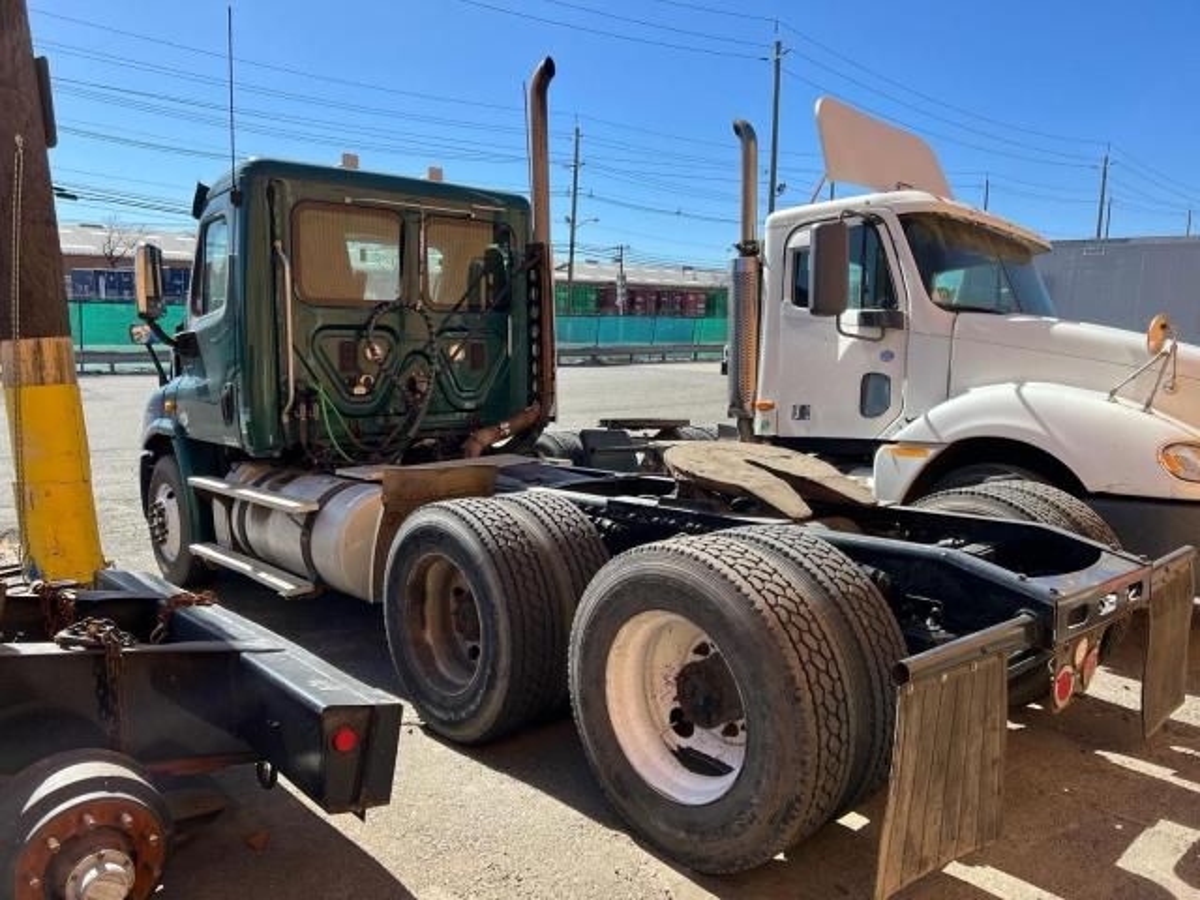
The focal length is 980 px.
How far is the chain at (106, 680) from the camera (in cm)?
289.6
